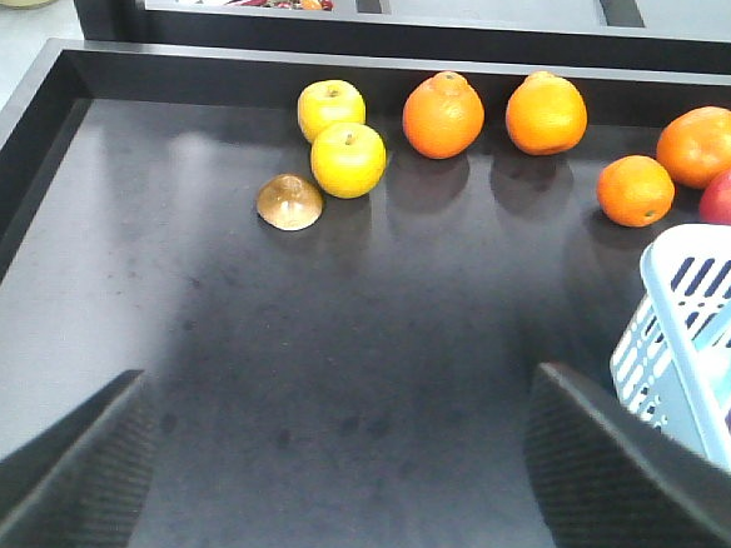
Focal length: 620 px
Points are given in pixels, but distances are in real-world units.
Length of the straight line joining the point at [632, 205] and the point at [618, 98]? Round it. 20 cm
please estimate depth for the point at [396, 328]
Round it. 57 cm
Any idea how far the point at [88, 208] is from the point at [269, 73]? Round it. 26 cm
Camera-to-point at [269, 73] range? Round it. 73 cm
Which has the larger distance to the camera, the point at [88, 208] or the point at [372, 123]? The point at [372, 123]
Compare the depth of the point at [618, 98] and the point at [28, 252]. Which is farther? The point at [618, 98]
